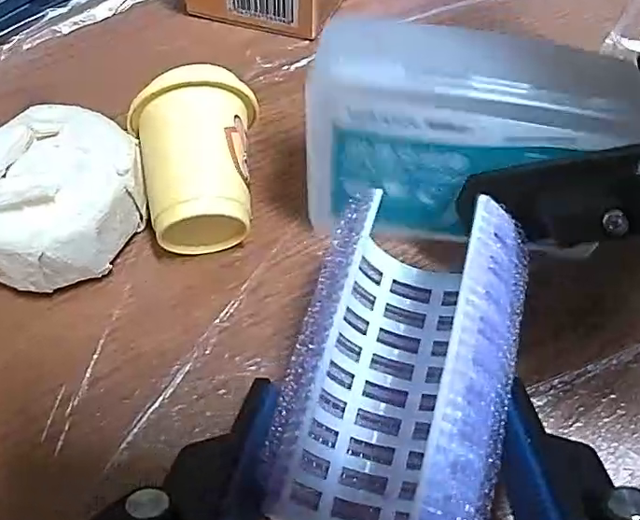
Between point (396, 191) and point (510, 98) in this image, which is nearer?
point (510, 98)

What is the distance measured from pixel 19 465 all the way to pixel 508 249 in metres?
0.125

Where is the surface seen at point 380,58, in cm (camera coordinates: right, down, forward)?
(1.2, -4.3, 11.7)

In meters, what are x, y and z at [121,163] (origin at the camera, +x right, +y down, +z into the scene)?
(-0.051, -0.024, 0.140)

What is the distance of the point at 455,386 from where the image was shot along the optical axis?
0.092 m

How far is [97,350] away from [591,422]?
0.124 metres

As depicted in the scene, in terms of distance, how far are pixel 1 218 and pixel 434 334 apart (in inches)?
4.22

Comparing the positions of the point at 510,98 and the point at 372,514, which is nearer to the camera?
the point at 372,514

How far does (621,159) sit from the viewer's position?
0.327ft

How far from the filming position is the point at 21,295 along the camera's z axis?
0.145 metres

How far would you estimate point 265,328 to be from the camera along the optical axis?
0.458 feet

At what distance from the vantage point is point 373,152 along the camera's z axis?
0.126 m

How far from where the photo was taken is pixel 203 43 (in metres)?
0.200

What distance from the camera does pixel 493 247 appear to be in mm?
112

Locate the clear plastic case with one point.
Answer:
(438, 137)

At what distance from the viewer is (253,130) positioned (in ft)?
0.576

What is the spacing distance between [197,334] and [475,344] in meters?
0.071

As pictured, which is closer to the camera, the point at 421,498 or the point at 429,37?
the point at 421,498
